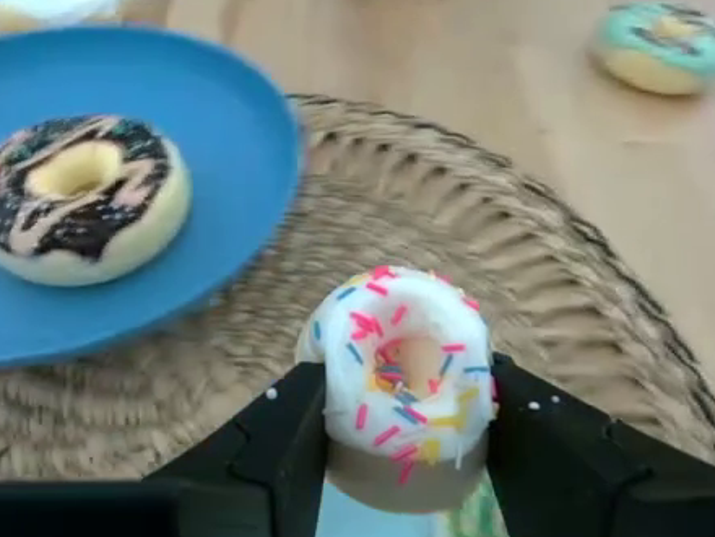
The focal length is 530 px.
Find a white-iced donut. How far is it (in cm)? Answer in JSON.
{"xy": [394, 332], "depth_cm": 10.2}
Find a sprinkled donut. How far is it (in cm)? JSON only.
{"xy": [80, 186], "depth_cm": 20.4}
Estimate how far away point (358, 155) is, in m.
0.277
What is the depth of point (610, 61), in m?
0.342
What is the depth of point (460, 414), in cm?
8.9
